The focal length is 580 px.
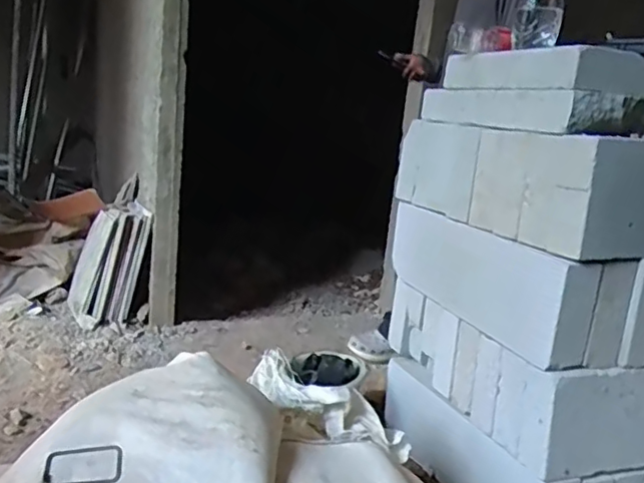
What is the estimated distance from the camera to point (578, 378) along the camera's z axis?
1034 millimetres

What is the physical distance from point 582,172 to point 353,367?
76.1 centimetres

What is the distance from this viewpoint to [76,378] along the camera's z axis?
1.68 meters

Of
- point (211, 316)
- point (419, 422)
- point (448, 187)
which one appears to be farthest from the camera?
point (211, 316)

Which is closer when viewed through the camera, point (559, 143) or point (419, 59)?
point (559, 143)

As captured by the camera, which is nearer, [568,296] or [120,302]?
[568,296]

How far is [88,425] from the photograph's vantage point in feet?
2.73

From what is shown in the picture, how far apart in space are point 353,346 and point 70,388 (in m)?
0.93

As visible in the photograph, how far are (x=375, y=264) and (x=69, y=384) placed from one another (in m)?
1.65

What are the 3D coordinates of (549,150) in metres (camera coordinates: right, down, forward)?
(0.390, -0.156, 1.028)

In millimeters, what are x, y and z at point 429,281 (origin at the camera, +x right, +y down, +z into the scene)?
(250, 93, 1384)

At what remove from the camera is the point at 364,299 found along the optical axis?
261.0 cm

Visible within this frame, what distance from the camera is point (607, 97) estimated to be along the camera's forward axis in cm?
101.3

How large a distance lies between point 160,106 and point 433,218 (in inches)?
38.62

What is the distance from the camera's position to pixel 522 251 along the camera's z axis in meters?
1.09

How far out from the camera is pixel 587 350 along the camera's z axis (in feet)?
3.39

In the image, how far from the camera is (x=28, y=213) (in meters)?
2.55

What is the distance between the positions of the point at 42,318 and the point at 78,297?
0.463ft

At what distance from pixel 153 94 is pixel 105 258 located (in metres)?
0.58

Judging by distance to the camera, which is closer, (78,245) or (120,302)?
(120,302)

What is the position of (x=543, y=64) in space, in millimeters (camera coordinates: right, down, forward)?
(390, -313, 1056)

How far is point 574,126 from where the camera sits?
1.02 m

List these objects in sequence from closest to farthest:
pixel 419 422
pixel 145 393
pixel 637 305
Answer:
pixel 145 393 → pixel 637 305 → pixel 419 422
